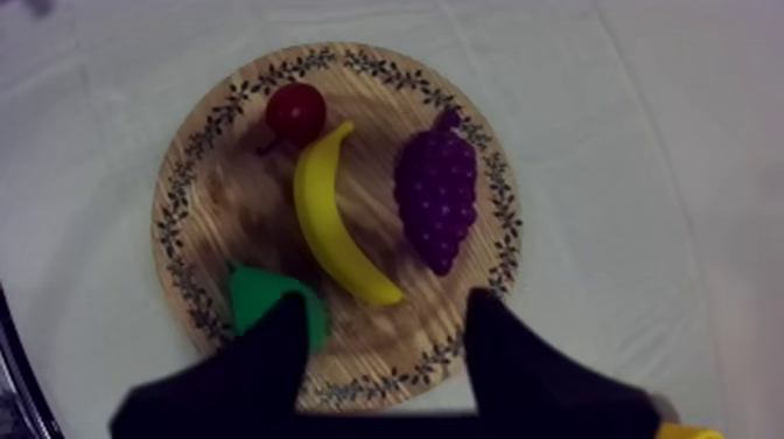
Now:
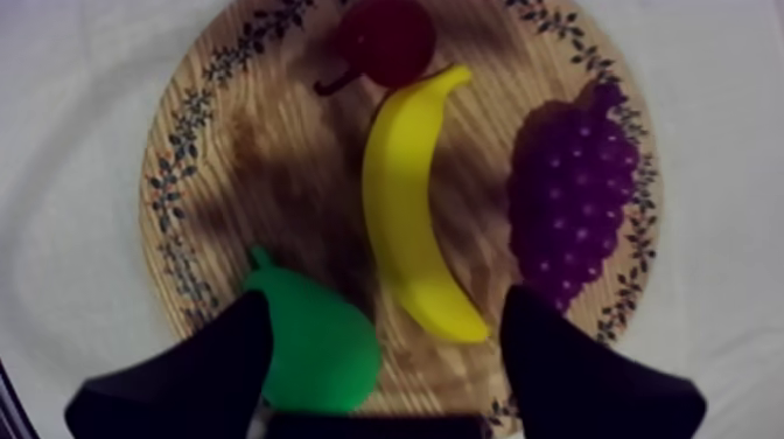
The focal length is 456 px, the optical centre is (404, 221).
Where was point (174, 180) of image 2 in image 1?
[174, 222]
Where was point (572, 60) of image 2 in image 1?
[423, 102]
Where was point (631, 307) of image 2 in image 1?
[514, 265]
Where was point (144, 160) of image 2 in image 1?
[152, 211]
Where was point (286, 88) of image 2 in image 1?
[239, 154]
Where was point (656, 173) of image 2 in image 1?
[505, 165]
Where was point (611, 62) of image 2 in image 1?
[453, 96]
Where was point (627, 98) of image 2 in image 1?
[469, 118]
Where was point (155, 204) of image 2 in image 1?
[163, 240]
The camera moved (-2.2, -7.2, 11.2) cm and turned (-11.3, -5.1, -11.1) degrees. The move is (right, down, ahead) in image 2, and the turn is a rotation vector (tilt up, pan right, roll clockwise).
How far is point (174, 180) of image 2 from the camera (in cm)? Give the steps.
Match in image 1: (174, 222)
Lens distortion: too large to triangulate
Depth ~ 20.9 cm
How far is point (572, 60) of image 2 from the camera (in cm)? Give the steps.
Match in image 1: (423, 102)
Lens distortion: too large to triangulate
Depth ~ 23.9 cm
